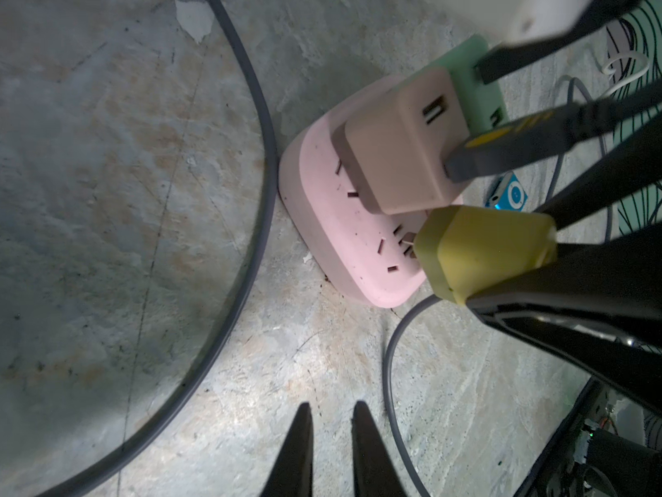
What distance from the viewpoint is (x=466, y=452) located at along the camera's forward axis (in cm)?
22.9

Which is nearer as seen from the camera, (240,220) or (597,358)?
(597,358)

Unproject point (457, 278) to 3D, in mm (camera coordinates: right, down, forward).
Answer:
(52, 12, 114)

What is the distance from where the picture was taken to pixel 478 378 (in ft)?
0.778

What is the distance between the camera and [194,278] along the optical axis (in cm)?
12.4

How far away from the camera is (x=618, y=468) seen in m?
0.297

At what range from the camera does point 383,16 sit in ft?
0.596

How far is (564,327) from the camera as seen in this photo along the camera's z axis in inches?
3.73

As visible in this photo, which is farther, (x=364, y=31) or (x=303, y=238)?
(x=364, y=31)

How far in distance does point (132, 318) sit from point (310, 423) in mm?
83

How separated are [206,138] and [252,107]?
0.091 feet

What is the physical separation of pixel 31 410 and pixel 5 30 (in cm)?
12.2

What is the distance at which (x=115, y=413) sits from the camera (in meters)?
0.109

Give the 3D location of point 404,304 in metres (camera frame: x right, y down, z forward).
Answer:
(0.051, 0.037, 0.191)

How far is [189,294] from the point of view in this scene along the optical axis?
123 millimetres

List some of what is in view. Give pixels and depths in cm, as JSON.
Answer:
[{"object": "green charger", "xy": [474, 77], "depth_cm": 9.7}, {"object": "yellow charger", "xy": [486, 249], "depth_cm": 9.8}, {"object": "pink charger", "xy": [405, 142], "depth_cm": 9.2}]

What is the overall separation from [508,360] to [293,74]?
0.289m

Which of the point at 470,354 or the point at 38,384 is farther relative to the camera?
the point at 470,354
